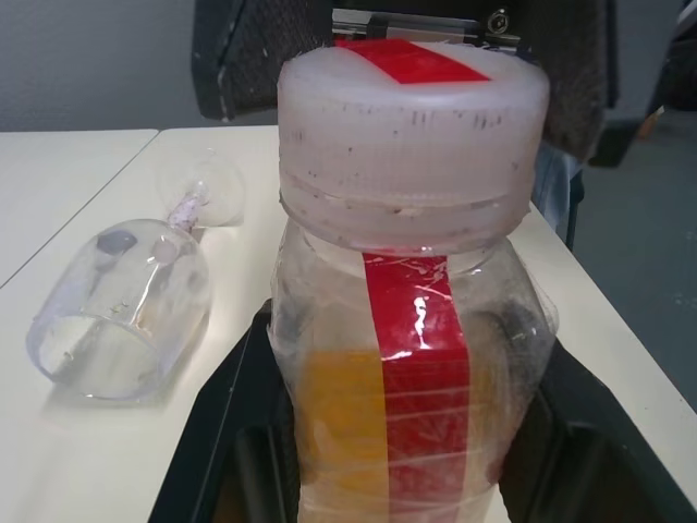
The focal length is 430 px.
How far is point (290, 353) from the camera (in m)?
0.064
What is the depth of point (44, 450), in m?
0.197
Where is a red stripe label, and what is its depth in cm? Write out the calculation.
Pixel: (425, 354)
Endpoints: (385, 390), (468, 381)
Size in the image = sqrt((468 - 385)**2 + (390 - 381)**2) = 83 px
Actual size ~ 1.1 cm
Distance = focal length * actual size / size in the image = 430 * 1.1 / 83 = 5.7 cm
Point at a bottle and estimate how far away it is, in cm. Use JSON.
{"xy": [412, 337], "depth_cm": 5.6}
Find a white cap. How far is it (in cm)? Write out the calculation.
Pixel: (405, 168)
Endpoints: (280, 149), (537, 149)
Size in the image = 537 - 280 = 257 px
Actual size ~ 3.5 cm
Distance = focal length * actual size / size in the image = 430 * 3.5 / 257 = 5.9 cm
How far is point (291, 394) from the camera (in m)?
0.064
